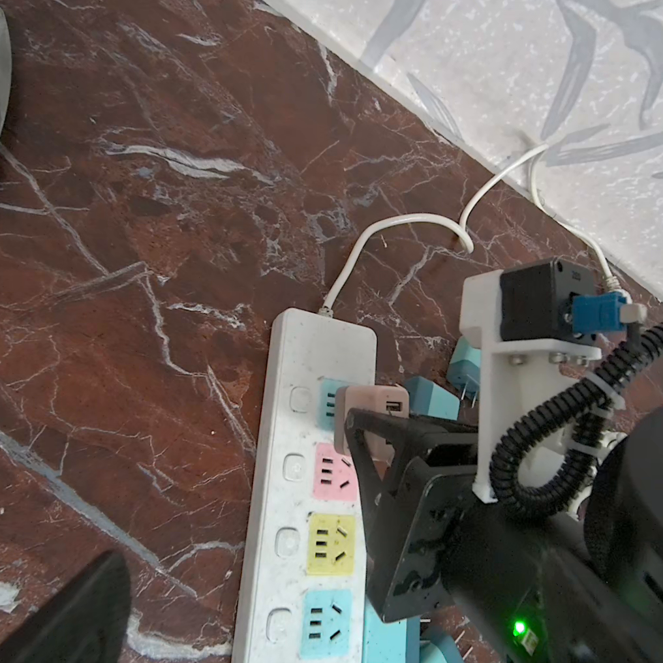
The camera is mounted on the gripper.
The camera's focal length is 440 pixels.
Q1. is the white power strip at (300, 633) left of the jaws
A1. Yes

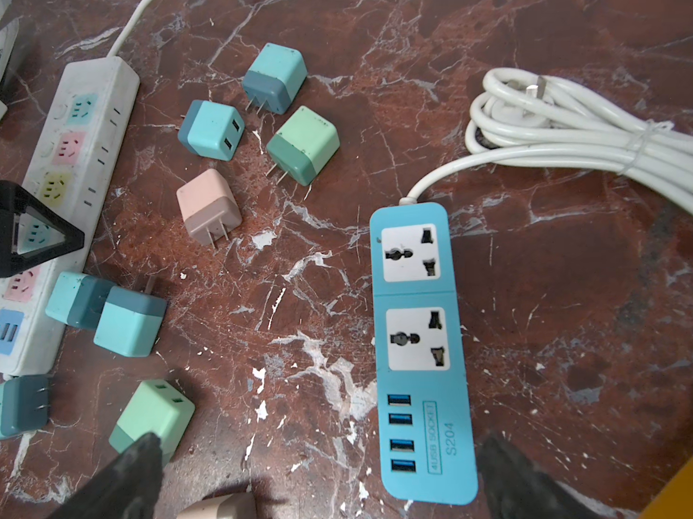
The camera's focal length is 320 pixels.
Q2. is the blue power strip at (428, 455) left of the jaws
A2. No

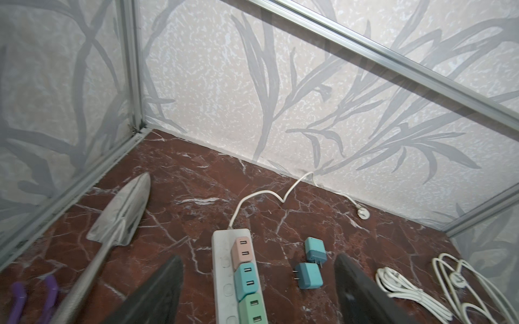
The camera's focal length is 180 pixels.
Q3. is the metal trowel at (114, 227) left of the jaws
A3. Yes

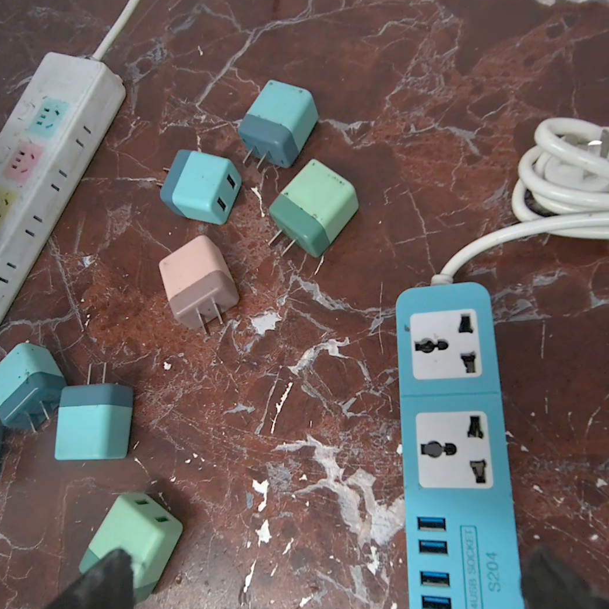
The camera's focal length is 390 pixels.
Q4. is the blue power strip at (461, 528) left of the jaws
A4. No

